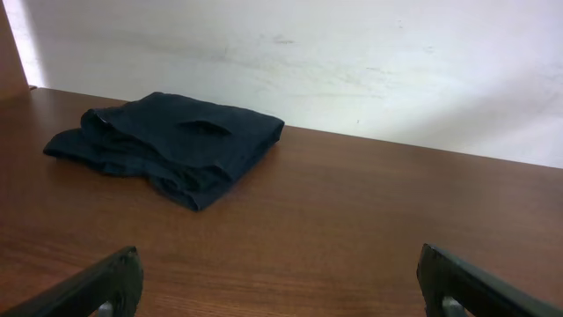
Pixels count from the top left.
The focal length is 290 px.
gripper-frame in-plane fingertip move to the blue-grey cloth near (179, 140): left: 0.156 m, down: 0.091 m
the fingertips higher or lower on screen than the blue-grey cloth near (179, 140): lower
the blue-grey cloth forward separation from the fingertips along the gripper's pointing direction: 0.325 m
